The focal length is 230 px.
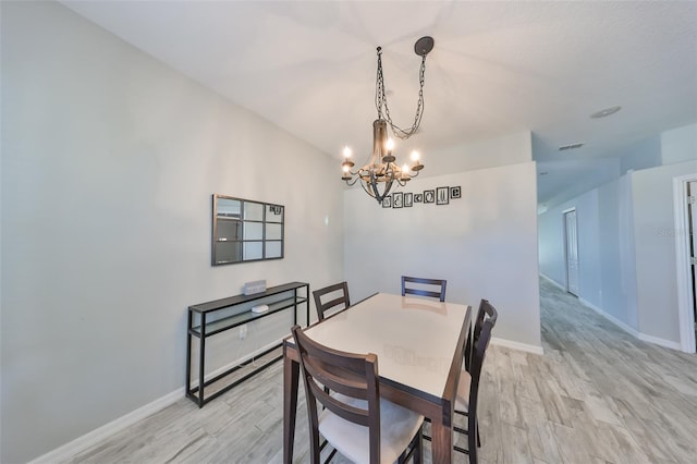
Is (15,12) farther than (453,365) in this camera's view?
Yes

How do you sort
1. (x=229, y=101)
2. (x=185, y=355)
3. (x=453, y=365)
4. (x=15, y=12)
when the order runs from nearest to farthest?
(x=453, y=365), (x=15, y=12), (x=185, y=355), (x=229, y=101)

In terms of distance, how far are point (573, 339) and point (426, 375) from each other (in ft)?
11.8

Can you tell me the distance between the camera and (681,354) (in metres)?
2.69

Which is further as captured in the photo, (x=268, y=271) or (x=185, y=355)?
(x=268, y=271)

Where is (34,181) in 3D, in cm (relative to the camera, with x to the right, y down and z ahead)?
(-187, -30, 136)

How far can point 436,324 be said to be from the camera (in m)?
1.65

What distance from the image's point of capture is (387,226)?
3863 mm

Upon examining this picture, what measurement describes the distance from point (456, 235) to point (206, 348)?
129 inches

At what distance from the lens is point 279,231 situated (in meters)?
2.97

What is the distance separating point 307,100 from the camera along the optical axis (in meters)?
2.43

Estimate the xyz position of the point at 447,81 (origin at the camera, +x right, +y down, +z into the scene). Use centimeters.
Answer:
(90, -138, 210)

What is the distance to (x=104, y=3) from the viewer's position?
1.46 metres

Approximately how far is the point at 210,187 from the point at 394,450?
2423 mm

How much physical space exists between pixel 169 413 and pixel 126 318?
0.84 meters

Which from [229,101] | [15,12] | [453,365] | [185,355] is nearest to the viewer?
[453,365]

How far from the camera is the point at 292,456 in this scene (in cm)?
137

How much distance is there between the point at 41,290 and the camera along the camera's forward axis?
1.38 meters

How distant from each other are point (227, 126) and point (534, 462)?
11.9 feet

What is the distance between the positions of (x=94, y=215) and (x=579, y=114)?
4.68 metres

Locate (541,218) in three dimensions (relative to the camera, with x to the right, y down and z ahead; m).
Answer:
(7.05, -0.50, 8.34)

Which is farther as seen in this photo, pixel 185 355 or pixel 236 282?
pixel 236 282

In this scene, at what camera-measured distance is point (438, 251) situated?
3408 mm
